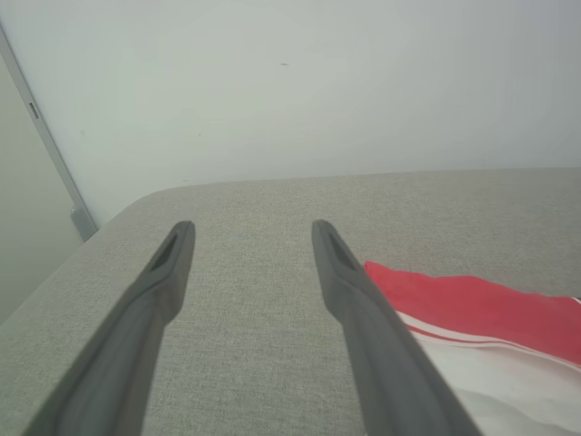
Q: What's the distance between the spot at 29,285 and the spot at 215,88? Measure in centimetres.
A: Approx. 65.0cm.
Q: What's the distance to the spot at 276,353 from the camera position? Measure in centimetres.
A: Approx. 22.4cm.
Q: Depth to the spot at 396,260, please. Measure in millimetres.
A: Approx. 290mm.
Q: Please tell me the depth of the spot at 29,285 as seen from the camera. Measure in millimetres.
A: Approx. 652mm.
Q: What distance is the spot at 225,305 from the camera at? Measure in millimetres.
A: Approx. 264mm.
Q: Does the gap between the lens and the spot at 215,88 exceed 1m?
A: Nope.
